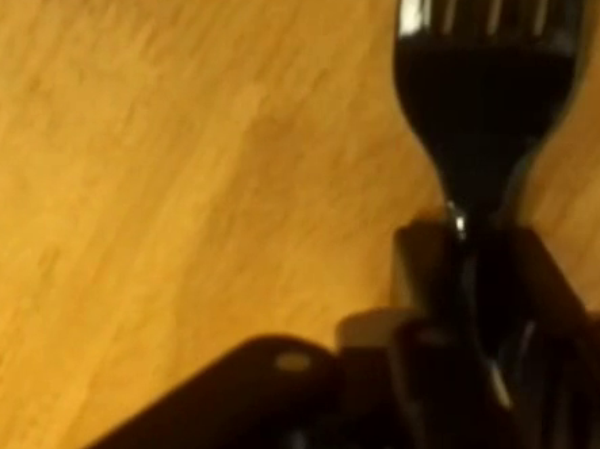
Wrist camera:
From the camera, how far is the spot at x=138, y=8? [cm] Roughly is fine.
approximately 16 centimeters
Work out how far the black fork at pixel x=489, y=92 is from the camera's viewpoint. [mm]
approximately 153 millimeters
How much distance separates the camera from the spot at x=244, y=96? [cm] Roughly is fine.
approximately 17 centimeters
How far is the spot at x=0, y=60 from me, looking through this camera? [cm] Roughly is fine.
approximately 17 centimeters
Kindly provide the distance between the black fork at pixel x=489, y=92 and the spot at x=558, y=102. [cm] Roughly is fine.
approximately 1 centimeter
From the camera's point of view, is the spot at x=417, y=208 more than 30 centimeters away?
no
